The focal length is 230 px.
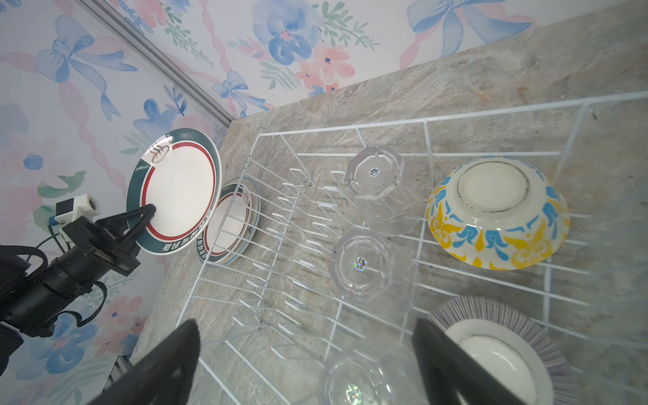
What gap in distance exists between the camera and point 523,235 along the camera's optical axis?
7.89 inches

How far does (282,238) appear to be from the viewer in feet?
1.42

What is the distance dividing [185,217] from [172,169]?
0.11 metres

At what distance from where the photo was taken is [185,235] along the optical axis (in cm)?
35.6

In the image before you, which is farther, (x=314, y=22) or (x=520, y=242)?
(x=314, y=22)

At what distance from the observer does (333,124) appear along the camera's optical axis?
19.44 inches

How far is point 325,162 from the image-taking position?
46.4 centimetres

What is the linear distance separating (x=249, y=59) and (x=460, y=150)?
507 mm

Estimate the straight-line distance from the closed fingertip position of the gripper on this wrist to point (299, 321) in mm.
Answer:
292

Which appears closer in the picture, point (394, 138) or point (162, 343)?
point (162, 343)

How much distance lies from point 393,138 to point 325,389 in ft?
1.15

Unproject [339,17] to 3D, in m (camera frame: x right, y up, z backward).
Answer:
(0.060, 0.319, -0.418)

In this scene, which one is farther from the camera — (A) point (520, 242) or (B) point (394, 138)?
(B) point (394, 138)

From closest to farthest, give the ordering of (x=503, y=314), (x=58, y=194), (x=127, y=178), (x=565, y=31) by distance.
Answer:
(x=503, y=314)
(x=565, y=31)
(x=58, y=194)
(x=127, y=178)

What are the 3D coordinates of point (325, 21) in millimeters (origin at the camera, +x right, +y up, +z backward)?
(36, 322, -431)

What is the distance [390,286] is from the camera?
204 millimetres

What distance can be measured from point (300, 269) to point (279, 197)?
0.16m

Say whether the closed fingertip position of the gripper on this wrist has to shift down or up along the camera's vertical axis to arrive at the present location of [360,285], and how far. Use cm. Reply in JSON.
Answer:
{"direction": "down", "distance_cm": 2.3}

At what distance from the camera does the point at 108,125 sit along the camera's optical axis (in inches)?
22.59

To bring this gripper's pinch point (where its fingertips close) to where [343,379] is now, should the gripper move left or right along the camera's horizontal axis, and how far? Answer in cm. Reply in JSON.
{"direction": "right", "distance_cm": 3.3}

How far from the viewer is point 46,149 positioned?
1.603ft

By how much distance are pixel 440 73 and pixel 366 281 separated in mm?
375

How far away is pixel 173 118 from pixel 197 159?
0.40m

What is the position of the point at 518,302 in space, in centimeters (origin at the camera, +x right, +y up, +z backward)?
(21.7, -9.5, -23.1)

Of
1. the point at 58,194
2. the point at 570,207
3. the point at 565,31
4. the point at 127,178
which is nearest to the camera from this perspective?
the point at 570,207

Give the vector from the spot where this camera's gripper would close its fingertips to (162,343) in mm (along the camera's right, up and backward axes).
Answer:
(-49, 4, 15)

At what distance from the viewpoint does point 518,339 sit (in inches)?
6.83
